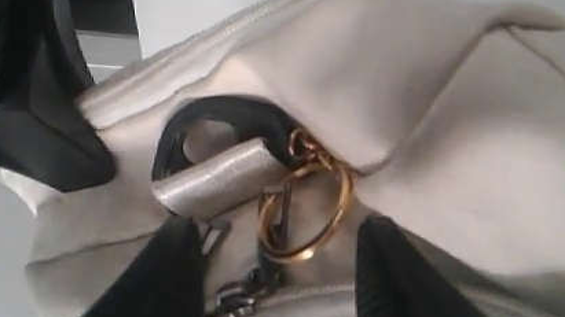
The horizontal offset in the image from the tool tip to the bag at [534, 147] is 4 cm right.
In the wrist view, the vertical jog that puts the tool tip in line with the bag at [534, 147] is 2 cm up.
